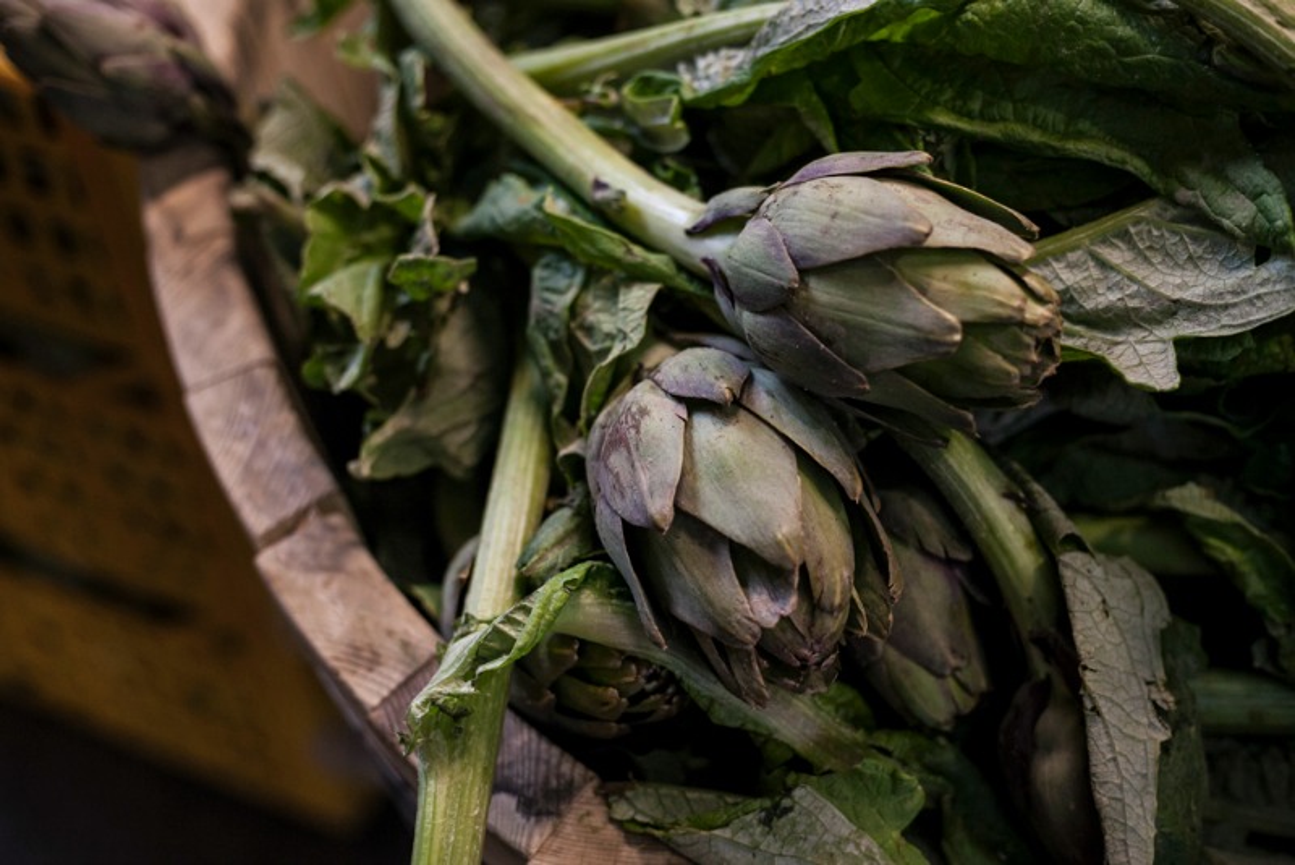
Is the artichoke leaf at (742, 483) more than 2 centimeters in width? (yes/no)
Yes
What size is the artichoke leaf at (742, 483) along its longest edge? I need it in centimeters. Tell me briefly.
5.0 centimeters.
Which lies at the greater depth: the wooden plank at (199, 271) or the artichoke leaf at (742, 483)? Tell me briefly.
I think the wooden plank.
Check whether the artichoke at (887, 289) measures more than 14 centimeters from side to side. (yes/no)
No
